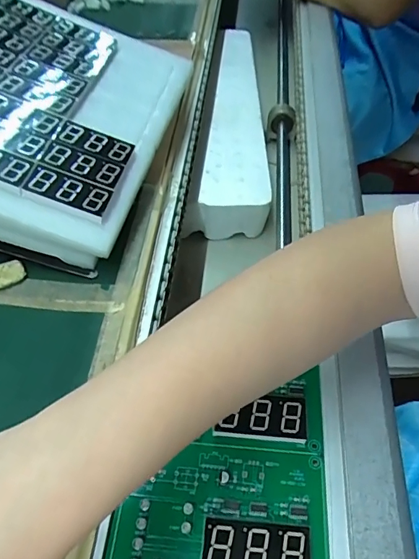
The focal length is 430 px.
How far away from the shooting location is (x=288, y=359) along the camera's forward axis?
216 mm

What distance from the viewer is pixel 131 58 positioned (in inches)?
17.67

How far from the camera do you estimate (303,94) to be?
52.0 cm

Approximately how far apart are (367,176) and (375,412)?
0.769m

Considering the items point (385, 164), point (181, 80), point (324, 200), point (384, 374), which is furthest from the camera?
point (385, 164)

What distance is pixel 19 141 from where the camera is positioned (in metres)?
0.342

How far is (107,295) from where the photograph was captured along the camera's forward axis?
332 millimetres

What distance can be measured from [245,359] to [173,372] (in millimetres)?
35

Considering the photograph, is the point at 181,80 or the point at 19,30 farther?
the point at 181,80

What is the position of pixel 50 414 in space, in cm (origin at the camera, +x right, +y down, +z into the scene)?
(-6.5, 5.5, 17.7)

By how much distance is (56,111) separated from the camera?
0.372 meters

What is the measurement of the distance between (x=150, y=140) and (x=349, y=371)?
263 mm

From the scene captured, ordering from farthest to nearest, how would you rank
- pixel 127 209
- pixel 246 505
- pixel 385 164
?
pixel 385 164
pixel 127 209
pixel 246 505

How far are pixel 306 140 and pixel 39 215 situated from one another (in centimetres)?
29.3

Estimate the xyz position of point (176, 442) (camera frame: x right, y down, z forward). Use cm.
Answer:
(-1.4, 6.8, 18.0)

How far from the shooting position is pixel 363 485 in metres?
0.253

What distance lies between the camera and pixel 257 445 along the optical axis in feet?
0.913

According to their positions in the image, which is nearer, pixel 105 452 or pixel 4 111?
pixel 105 452

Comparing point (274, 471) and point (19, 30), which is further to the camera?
point (19, 30)

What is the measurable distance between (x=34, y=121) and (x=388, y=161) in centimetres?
75.9

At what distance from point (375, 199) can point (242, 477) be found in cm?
65.7

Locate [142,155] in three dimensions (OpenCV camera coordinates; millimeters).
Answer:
(-58, -108, 384)

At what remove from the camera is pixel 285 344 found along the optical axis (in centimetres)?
21.1
